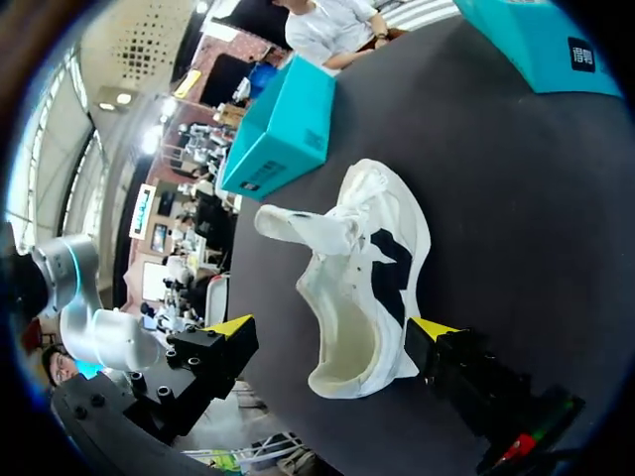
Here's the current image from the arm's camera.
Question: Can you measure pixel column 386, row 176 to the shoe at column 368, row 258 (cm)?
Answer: 11cm

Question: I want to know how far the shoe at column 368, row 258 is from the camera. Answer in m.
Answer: 0.19m

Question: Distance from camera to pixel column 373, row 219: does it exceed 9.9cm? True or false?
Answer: true

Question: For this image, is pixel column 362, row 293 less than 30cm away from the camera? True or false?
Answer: true

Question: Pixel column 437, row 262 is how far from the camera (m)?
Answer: 0.22m

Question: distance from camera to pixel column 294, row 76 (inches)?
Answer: 14in

